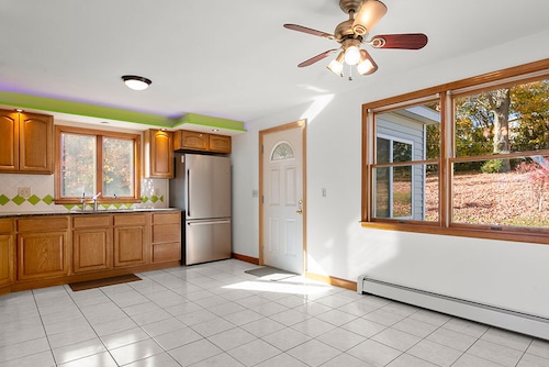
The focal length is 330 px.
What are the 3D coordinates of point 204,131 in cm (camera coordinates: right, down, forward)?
(-114, -86, 572)

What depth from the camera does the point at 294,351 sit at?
2439 mm

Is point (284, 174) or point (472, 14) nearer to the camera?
point (472, 14)

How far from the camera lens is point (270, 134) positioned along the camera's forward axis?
5257 mm

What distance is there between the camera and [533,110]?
2.63 metres

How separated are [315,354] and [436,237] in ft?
5.38

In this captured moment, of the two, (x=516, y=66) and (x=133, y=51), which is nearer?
(x=516, y=66)

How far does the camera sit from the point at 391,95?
3557mm

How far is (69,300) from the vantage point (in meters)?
3.82

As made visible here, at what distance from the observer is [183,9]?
2.40m

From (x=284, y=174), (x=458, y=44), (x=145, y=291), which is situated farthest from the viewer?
(x=284, y=174)

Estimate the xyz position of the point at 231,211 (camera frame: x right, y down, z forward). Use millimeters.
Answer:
(-753, 510, 6050)

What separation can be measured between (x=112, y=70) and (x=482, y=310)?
416 centimetres

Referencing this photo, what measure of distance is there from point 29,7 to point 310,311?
3.26m

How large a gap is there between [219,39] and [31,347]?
9.19ft

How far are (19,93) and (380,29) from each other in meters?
4.38

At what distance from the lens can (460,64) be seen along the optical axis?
9.77 feet

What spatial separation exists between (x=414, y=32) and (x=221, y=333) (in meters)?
2.89

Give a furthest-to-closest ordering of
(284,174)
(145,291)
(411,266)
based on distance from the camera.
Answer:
(284,174) > (145,291) > (411,266)

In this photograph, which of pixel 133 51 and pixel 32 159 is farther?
pixel 32 159

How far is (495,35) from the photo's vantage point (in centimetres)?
256

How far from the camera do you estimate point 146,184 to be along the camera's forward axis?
5798 mm

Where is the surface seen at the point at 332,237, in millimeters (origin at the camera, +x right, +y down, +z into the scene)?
(744, 695, 4156)
